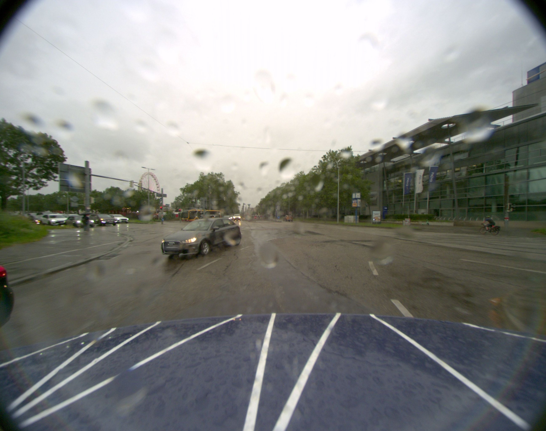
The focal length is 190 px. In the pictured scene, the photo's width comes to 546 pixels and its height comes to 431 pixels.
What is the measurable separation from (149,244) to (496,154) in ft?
173

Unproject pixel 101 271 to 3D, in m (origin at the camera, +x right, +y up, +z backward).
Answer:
(-5.44, -1.69, -6.03)

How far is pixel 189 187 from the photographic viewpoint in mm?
60462

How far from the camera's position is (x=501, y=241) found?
11650 millimetres

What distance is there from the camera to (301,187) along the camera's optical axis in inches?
2324

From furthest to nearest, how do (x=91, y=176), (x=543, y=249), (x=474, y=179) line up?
(x=474, y=179)
(x=91, y=176)
(x=543, y=249)

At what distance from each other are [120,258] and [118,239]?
6.86 metres

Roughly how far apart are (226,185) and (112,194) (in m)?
32.2

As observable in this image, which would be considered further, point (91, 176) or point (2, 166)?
point (2, 166)

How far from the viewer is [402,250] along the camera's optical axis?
27.3 ft

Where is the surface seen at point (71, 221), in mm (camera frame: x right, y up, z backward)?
(-24710, -454, -23329)

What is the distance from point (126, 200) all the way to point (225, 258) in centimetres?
5615

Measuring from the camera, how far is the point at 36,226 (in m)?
16.0

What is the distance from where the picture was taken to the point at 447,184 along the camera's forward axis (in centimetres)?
4462

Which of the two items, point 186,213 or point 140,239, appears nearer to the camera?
point 140,239

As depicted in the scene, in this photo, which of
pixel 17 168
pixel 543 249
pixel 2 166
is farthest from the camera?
pixel 17 168

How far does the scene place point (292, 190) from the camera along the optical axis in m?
73.6

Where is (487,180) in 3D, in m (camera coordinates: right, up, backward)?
(47.61, 8.34, -42.85)

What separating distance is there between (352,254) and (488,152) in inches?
1836

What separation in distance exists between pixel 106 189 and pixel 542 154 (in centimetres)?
9305

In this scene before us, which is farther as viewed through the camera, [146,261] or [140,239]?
[140,239]

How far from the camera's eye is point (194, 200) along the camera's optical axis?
205ft

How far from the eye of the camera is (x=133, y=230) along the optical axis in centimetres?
1928
